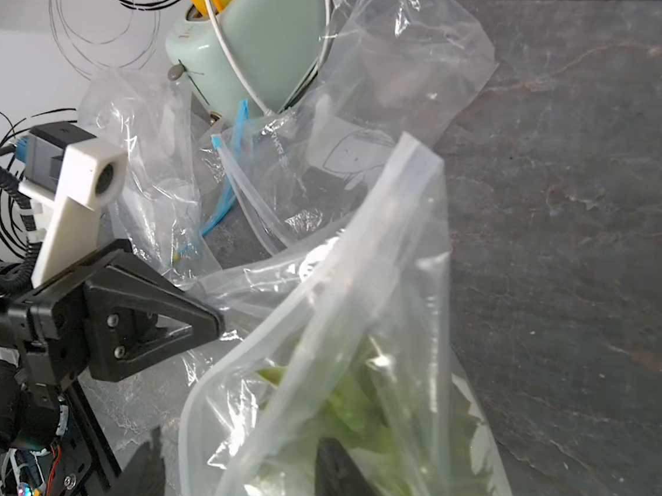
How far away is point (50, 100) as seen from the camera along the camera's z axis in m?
0.572

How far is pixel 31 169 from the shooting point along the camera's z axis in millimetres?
184

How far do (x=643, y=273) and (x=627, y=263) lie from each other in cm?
1.1

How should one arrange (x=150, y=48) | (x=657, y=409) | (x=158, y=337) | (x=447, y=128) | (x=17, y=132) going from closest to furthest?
(x=158, y=337), (x=657, y=409), (x=447, y=128), (x=17, y=132), (x=150, y=48)

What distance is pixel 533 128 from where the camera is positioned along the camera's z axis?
0.447 m

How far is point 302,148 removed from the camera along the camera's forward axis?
49.7 centimetres

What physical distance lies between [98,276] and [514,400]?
31.9 cm

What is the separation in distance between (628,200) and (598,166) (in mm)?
38

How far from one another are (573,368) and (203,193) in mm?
411

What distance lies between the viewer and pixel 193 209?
501 mm

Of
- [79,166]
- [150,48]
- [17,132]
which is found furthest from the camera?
[150,48]

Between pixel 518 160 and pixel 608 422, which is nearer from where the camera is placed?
pixel 608 422

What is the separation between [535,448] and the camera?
33.1cm

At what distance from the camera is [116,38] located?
0.619 meters

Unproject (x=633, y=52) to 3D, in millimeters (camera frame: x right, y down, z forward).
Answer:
(280, -176, 450)

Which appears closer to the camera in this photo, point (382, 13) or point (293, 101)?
point (382, 13)

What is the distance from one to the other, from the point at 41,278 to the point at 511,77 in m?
0.498

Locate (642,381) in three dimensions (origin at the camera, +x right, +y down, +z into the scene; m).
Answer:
(0.208, 0.085, 0.333)

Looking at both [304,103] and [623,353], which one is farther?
[304,103]

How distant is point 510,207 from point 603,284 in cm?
9.1

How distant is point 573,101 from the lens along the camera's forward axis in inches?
17.56

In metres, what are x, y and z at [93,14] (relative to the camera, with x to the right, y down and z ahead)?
(-0.397, -0.369, 0.578)

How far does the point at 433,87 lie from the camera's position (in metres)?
0.506
